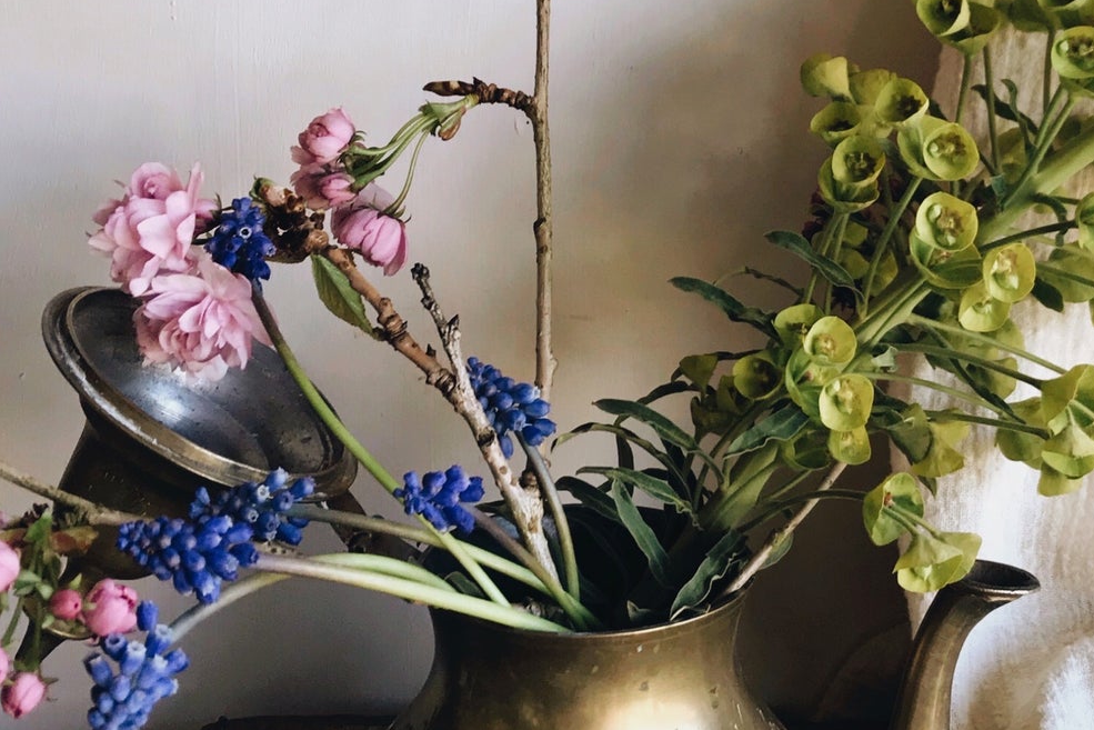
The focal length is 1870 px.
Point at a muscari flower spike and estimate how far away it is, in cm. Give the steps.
Pixel: (217, 533)
Endpoints: (140, 566), (311, 493)
Span in pixels = sqrt((311 - 140)**2 + (566 - 493)**2) = 186 px
Actual span ~ 4.5 cm
Distance from the camera = focal length * actual span / span in pixels = 1870 * 4.5 / 186 = 45.2 cm
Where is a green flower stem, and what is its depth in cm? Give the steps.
Pixel: (413, 591)
Endpoints: (277, 557), (565, 632)
Span in pixels = sqrt((565 - 277)**2 + (632 - 557)**2) = 298 px
Actual span ~ 7.7 cm
Distance from the camera = focal length * actual span / span in pixels = 1870 * 7.7 / 298 = 48.3 cm
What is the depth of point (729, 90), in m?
0.665
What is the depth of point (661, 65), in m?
0.658
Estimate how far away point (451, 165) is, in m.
0.659
